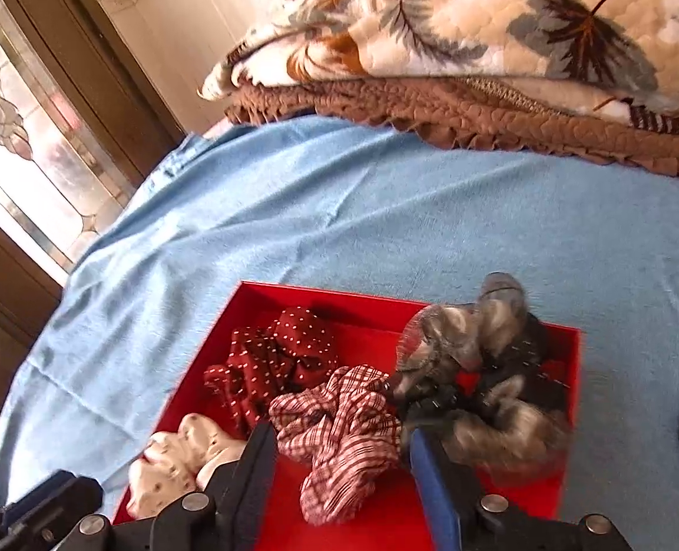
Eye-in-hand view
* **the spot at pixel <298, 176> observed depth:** 40.1 cm
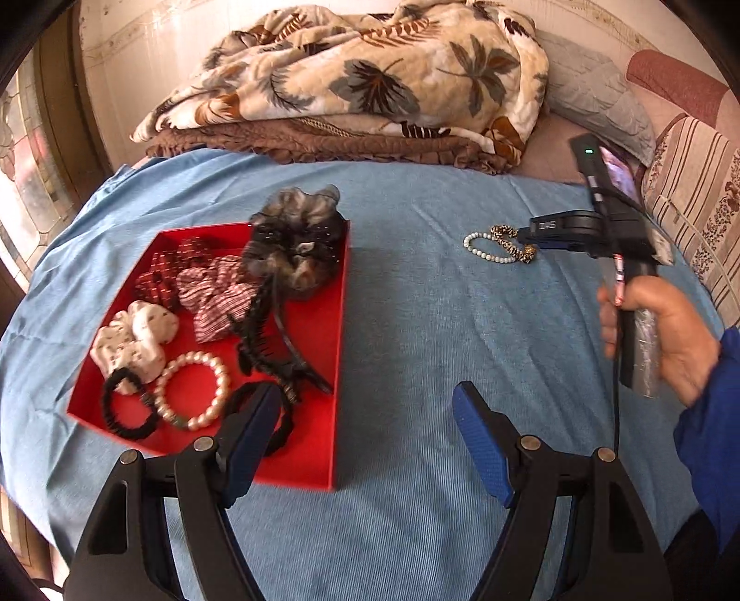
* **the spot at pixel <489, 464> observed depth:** 7.1 cm
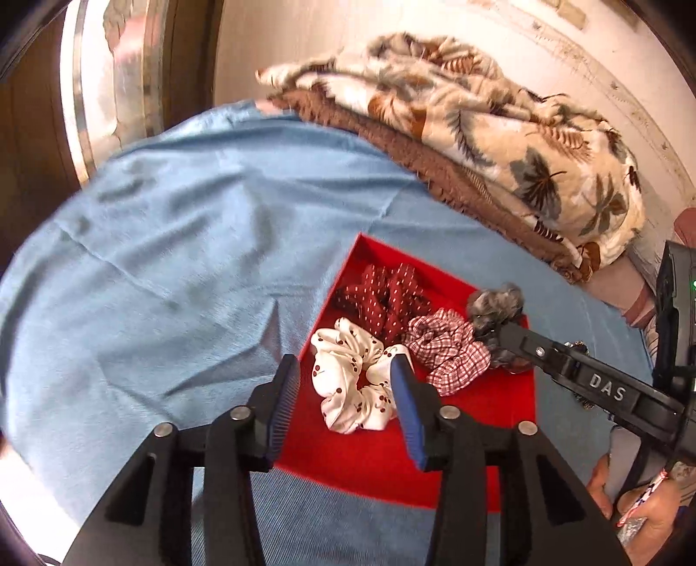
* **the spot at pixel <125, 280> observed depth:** 20.3 cm
